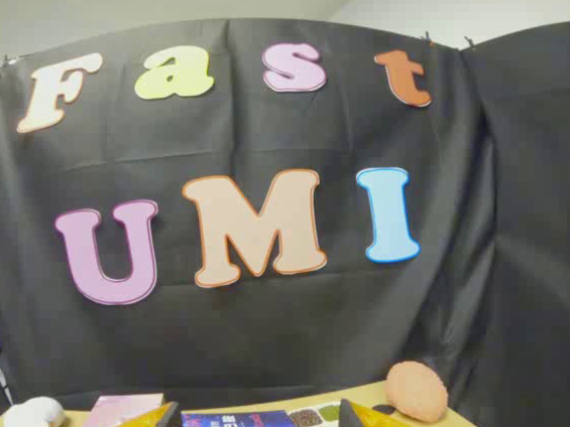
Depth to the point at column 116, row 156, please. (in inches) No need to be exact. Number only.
35
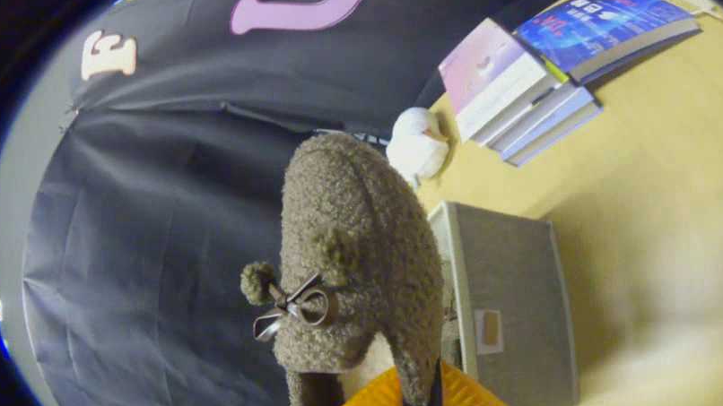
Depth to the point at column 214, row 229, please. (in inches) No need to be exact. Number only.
30
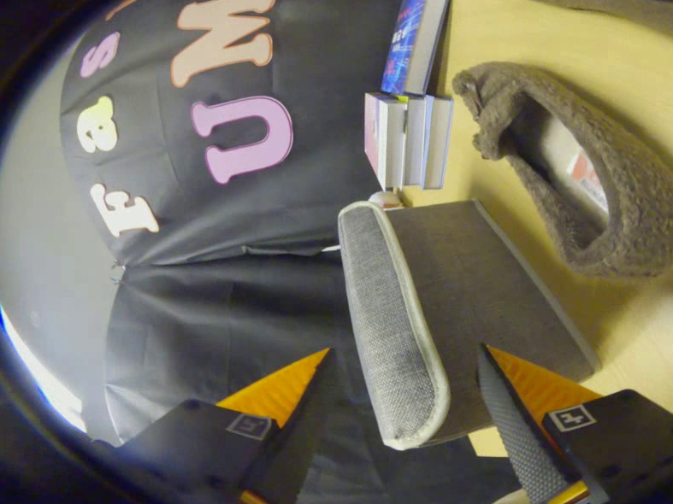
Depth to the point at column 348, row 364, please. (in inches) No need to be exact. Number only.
30
